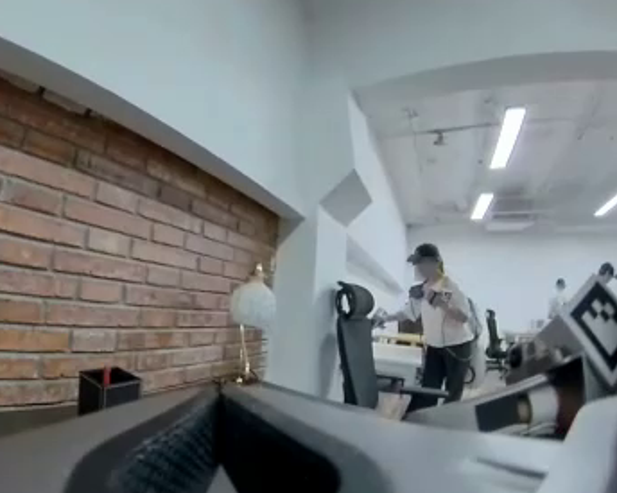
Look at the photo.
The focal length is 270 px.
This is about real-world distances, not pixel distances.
[request] How far is the spot at pixel (363, 370) to the spot at pixel (70, 165)?
[reply] 128 centimeters
[request] So how far away from us is the spot at pixel (341, 153) in this picture?
[reply] 120 centimeters
[request] Tell me how far into the scene the spot at pixel (363, 370) sits, measured from the camera.
[reply] 117 centimeters
[request] Find the distance between the spot at pixel (268, 332) and the camera.
[reply] 114 centimeters
[request] How far is it from the spot at pixel (373, 149) over to the spot at pixel (268, 332)?
[reply] 262 centimeters
